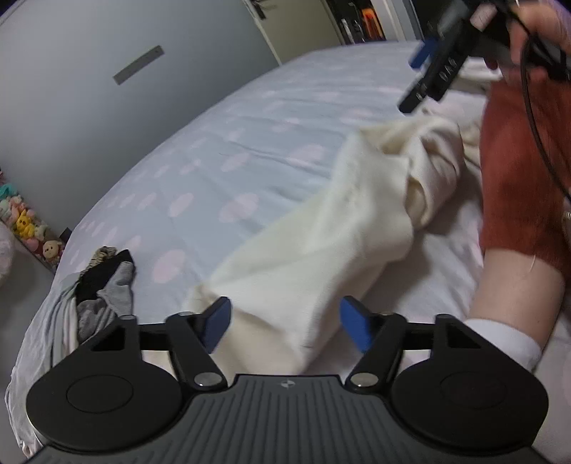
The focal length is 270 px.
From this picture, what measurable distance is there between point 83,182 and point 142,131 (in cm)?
63.8

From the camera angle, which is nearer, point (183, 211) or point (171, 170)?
point (183, 211)

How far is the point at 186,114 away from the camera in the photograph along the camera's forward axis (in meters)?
1.799

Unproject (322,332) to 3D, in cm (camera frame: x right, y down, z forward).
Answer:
(2.4, 6.7, 17.5)

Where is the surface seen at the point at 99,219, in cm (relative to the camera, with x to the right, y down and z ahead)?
(-69.3, -6.1, 81.1)

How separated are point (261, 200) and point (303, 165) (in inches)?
3.33

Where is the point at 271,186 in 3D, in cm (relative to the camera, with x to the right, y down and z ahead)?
(-2.3, -7.3, 39.1)

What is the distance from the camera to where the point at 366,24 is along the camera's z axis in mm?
2442

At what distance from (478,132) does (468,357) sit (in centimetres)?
35.9

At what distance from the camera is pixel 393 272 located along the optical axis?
0.217 meters

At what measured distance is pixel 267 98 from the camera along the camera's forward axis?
2.629ft

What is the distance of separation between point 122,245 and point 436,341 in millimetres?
619

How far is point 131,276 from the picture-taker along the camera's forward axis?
411 mm

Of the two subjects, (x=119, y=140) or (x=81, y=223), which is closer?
(x=81, y=223)

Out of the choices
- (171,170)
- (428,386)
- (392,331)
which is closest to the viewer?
(428,386)

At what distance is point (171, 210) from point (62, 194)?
6.283ft

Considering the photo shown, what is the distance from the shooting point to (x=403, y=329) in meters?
0.083

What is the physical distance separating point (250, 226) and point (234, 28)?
83.33 inches

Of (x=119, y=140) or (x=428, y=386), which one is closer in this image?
(x=428, y=386)

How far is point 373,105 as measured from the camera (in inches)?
17.78

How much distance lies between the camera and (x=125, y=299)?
364 millimetres

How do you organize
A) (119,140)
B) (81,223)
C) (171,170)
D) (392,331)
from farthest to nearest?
(119,140) > (81,223) > (171,170) > (392,331)

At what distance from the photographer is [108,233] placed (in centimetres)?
64.3
